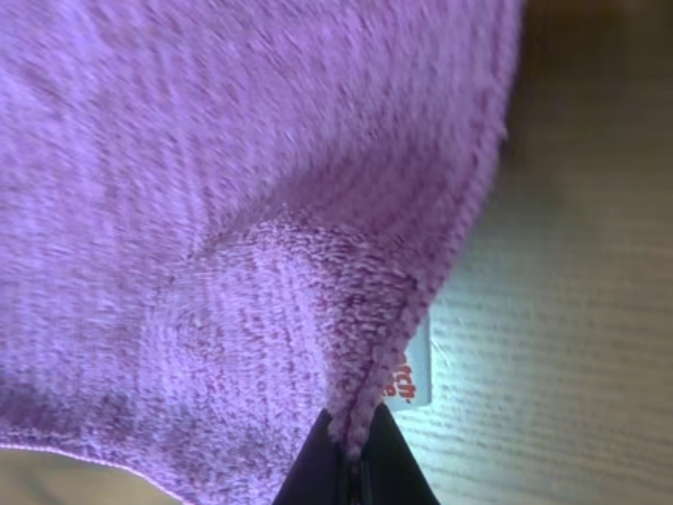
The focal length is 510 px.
Between point 28,493 and point 207,137, the object deeper in the scene is point 28,493.
In this image, the depth of point 637,312 is roughly 0.136 meters.
Of point 363,139 and point 8,42, the one nearer the lens is point 363,139.
In camera coordinates, point 625,371 has a depth of 0.143 meters.
Straight-line distance, point 207,137 to point 363,139: 0.048 meters.
